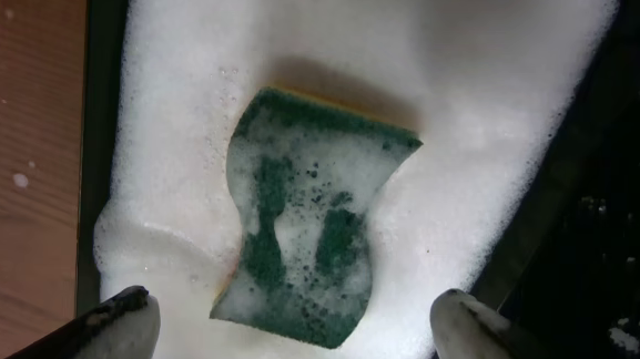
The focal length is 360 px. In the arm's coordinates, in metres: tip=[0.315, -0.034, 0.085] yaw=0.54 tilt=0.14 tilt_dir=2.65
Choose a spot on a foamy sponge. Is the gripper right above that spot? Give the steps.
Foamy sponge: at (315, 156)
Spot straight below the gripper: (302, 215)
Gap right in the image ≈ 0.005 m
Gap up in the image ≈ 0.026 m
Image right, in the arm's axes = (cos(yaw), sin(yaw)) = (cos(0.54), sin(0.54)) = (0.858, 0.514)
Image up, in the arm's axes = (-sin(yaw), cos(yaw)) = (-0.514, 0.858)
Move = gap right * image right + gap up * image up = 0.005 * (0.858, 0.514) + 0.026 * (-0.514, 0.858) = (-0.009, 0.025) m
New position = tip + move = (0.315, -0.034) + (-0.009, 0.025) = (0.306, -0.009) m
Length of the move = sqrt((-0.009)^2 + 0.025^2) = 0.027 m
Lined up (within 0.02 m)? 0.027 >= 0.02, so no
